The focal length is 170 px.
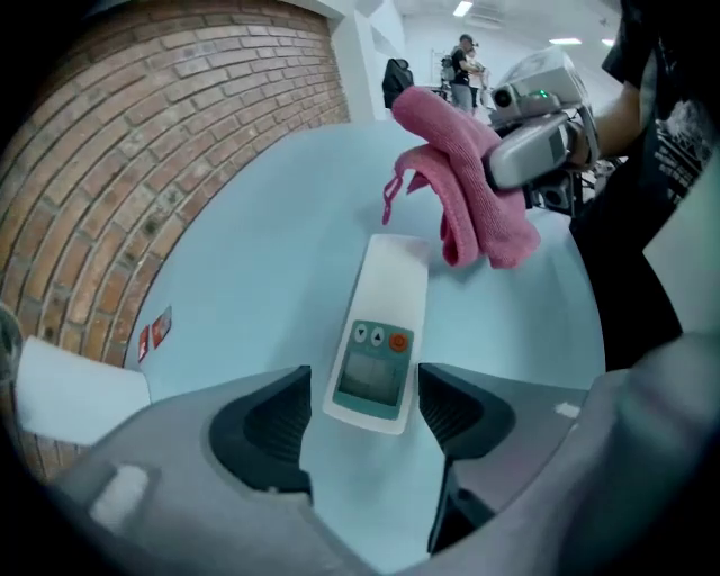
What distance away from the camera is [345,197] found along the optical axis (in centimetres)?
22.2

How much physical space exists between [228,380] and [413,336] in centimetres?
17.7

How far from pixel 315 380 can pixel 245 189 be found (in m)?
0.431

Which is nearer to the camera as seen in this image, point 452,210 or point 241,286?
point 452,210

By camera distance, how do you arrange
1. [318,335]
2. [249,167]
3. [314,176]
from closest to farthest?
[318,335] → [314,176] → [249,167]

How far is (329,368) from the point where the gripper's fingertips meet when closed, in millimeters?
41

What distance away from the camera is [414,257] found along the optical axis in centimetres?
14.3

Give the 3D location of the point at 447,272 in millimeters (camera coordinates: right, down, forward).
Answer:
(76, -10, 146)

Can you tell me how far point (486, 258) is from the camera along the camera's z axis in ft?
0.479

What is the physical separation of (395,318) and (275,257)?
160 mm

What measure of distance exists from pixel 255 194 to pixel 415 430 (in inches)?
17.08

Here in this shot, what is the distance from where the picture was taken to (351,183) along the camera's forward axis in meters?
0.237

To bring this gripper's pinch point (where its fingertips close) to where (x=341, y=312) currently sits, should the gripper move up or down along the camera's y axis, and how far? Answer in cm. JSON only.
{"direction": "up", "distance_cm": 2.8}

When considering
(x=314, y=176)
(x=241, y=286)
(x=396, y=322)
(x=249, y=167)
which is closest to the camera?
(x=396, y=322)

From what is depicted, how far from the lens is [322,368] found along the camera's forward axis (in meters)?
0.125

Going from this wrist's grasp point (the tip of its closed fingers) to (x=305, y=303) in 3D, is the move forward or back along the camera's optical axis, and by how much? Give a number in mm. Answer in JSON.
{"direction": "forward", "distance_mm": 45}

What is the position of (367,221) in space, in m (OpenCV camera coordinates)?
(0.004, -0.073, 0.192)

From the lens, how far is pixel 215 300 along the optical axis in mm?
178

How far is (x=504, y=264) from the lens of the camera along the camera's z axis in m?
0.101

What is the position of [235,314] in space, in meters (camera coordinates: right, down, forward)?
(-0.143, 0.035, 0.162)

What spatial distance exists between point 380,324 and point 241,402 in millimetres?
90

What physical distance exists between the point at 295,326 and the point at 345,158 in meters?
0.320

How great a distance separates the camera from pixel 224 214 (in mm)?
285

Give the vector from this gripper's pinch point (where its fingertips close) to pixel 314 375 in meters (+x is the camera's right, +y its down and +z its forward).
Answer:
(-0.047, 0.020, 0.013)

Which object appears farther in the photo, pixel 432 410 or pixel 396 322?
pixel 396 322

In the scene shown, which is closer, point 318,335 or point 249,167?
point 318,335

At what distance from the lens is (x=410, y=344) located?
0.105 meters
